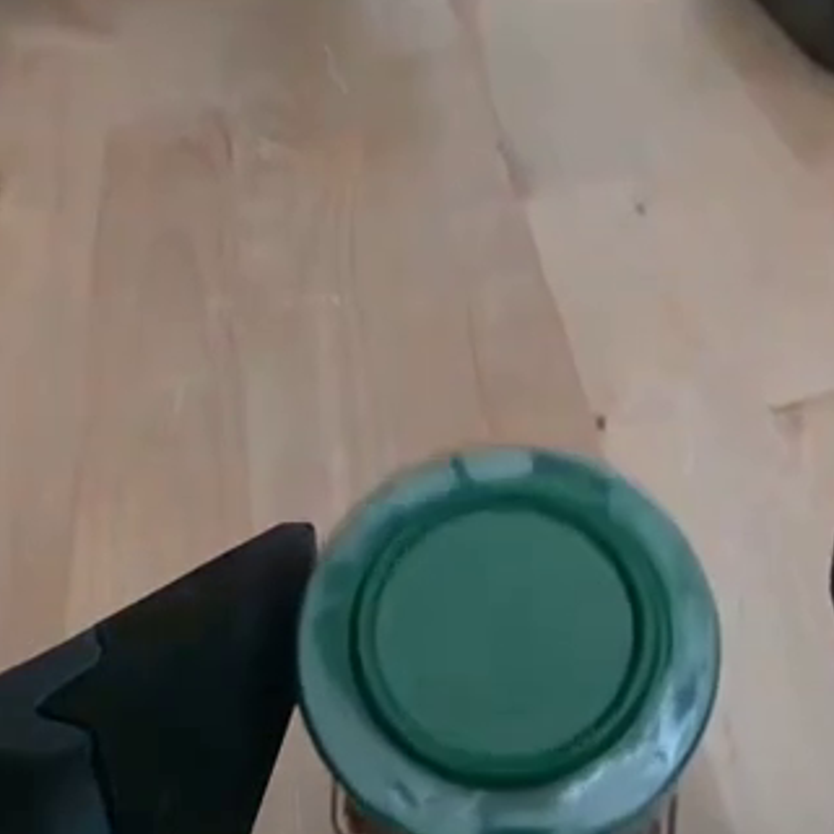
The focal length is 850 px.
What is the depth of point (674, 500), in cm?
21.4
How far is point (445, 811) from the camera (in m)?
0.08
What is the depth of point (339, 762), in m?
0.08
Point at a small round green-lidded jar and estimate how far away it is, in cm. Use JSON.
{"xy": [510, 640], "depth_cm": 8.9}
